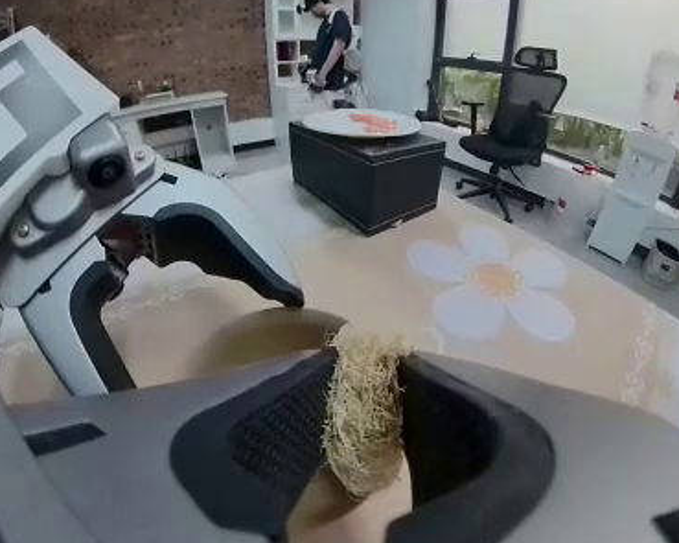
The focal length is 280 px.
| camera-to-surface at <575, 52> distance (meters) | 1.28 |
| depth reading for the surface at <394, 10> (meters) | 2.16 |
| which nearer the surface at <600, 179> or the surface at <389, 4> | surface at <600, 179> |
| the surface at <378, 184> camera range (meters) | 0.27 |
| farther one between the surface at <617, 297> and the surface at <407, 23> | surface at <407, 23> |
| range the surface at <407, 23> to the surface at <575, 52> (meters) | 1.73 |
